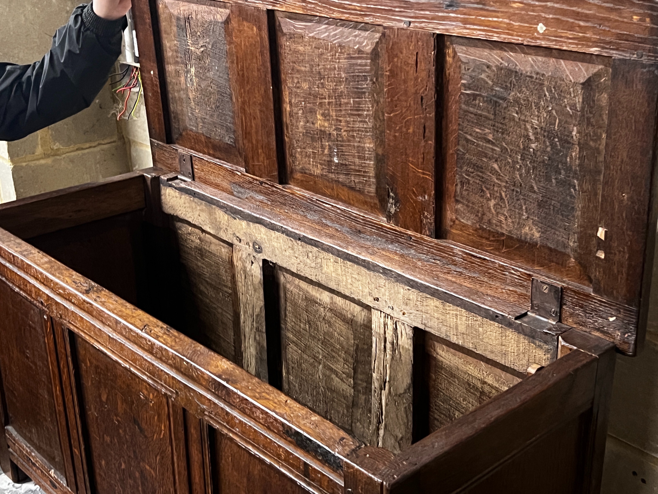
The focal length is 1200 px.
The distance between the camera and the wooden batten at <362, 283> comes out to 259 centimetres.
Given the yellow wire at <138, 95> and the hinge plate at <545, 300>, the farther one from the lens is the yellow wire.
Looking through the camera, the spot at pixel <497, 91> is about 223 centimetres away.
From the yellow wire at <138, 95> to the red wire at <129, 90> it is 4 centimetres.
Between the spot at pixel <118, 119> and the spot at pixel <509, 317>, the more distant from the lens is the spot at pixel <118, 119>.
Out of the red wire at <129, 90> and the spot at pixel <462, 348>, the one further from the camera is the red wire at <129, 90>.
